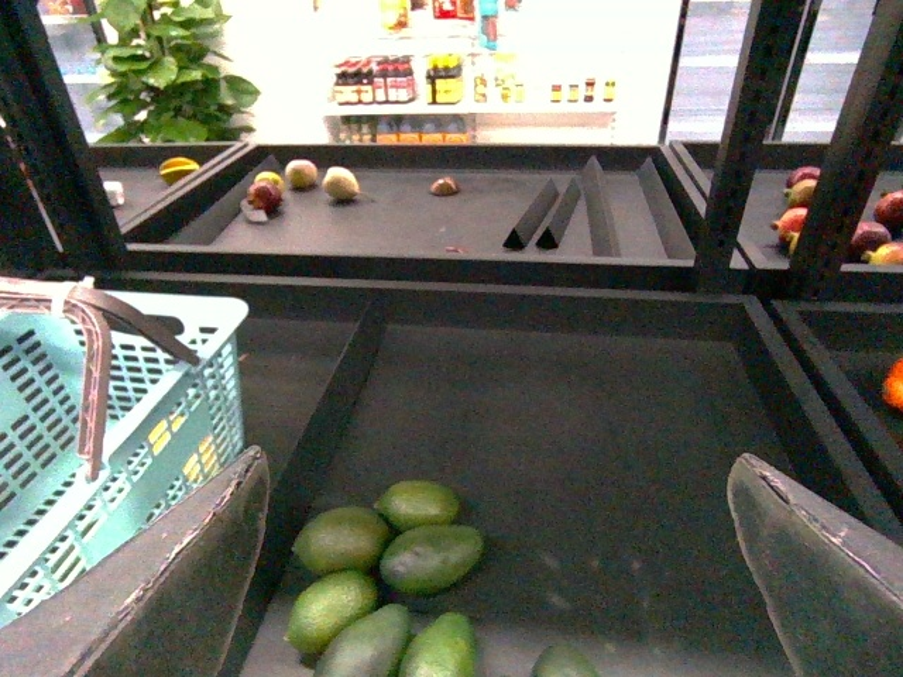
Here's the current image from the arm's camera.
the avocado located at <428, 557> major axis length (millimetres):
92
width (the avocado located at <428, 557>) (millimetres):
59
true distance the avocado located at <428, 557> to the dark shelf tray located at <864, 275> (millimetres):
824
